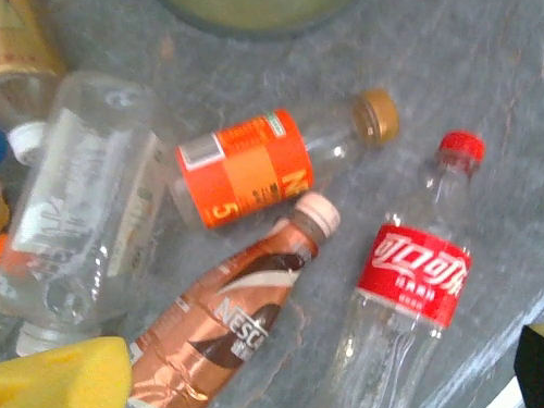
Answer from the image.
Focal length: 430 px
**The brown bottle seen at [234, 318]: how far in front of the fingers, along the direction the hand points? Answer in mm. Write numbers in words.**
one hundred sixteen millimetres

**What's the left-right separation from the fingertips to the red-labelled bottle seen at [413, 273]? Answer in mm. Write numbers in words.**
fifty-four millimetres right

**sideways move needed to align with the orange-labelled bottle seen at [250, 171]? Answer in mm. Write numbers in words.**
forty-three millimetres left

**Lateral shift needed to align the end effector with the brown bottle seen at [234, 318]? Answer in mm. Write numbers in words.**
forty-nine millimetres left

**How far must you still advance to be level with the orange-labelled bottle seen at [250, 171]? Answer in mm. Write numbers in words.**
one hundred seventy millimetres

